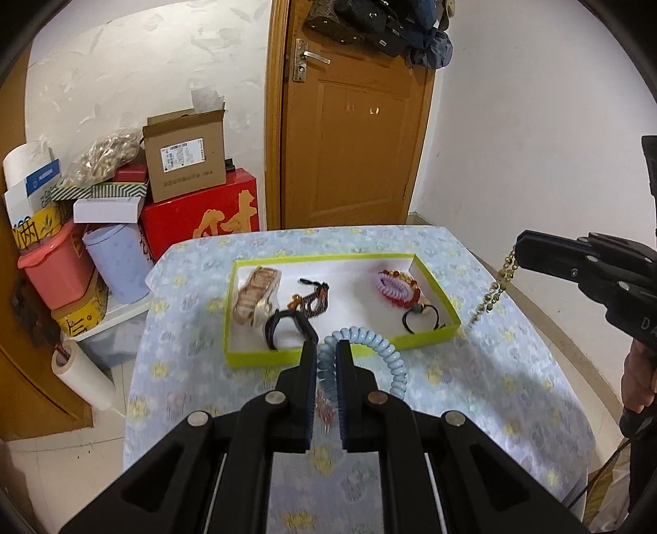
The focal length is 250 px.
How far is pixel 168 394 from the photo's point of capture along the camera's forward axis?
0.696 feet

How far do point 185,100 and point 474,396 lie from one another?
1.030m

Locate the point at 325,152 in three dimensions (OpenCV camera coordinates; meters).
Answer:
(0.004, -0.543, 0.958)

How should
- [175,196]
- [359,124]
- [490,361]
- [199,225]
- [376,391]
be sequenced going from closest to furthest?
[376,391] → [490,361] → [175,196] → [199,225] → [359,124]

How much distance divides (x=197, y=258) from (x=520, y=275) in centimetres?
139.5

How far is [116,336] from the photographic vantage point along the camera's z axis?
0.607m

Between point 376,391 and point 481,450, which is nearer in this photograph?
point 481,450

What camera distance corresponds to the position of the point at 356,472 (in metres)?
0.177

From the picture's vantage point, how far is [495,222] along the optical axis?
1.078 m

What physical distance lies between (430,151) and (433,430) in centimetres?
158.6

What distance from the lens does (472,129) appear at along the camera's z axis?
980mm

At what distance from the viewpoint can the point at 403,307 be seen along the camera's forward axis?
33.4cm

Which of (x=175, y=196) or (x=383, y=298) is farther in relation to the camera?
(x=175, y=196)

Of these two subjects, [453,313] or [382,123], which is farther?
[382,123]

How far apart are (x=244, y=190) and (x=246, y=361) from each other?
26.34 inches

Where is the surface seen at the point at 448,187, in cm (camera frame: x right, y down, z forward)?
(71.5, -55.1, 126.8)

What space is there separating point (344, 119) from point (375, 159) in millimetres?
292

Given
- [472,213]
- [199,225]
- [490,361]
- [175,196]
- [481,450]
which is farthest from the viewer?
[472,213]

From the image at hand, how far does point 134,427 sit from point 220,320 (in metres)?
0.175

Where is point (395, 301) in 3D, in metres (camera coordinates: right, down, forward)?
(0.097, 0.027, 0.339)

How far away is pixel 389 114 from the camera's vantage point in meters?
0.987

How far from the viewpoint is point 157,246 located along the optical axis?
0.672m

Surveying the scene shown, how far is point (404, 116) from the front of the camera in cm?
103.6
